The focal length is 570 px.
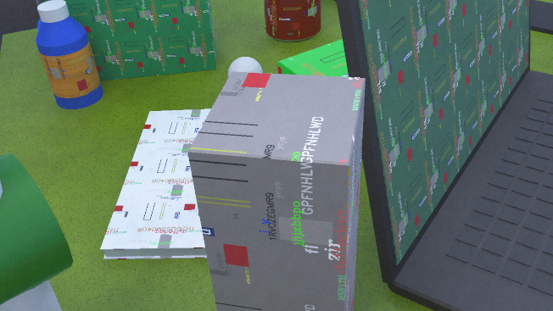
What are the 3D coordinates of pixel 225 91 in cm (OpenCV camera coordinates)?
(-2.5, -3.1, 28.2)

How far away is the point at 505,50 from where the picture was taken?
0.545m

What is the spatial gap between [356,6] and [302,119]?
3.48 inches

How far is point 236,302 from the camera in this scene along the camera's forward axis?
11.84 inches

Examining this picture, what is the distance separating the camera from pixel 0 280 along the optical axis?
0.826 feet

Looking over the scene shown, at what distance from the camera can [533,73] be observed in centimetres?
62.6

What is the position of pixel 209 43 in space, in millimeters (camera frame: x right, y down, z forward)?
(-79, -133, 678)

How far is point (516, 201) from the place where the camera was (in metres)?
0.464

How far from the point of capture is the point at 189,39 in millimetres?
672

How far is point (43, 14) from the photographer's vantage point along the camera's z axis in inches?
23.22

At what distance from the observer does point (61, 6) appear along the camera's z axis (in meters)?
0.594

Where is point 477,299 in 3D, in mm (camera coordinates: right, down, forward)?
(136, 98, 389)

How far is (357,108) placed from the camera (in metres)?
0.263
